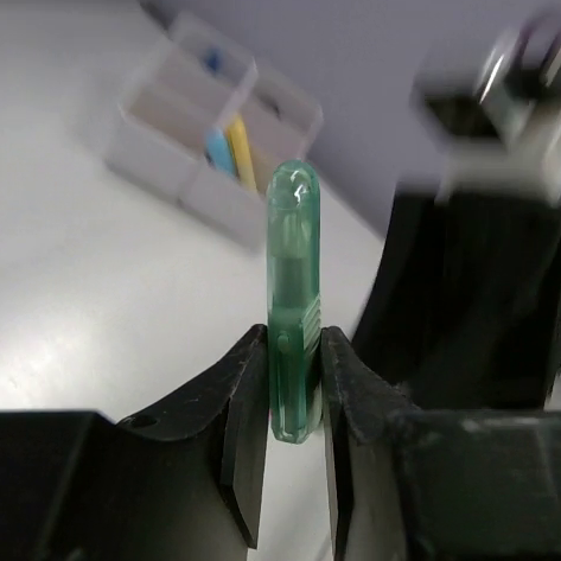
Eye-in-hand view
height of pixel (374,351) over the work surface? 231 millimetres
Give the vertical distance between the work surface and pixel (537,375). 274 millimetres
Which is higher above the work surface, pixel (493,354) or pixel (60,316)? Pixel (493,354)
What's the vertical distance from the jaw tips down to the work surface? 261 millimetres
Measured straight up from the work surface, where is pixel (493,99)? 331 millimetres
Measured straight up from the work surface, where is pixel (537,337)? 285 millimetres
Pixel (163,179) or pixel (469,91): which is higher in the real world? Pixel (469,91)
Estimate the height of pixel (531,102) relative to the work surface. 339 millimetres
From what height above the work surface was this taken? 367 millimetres
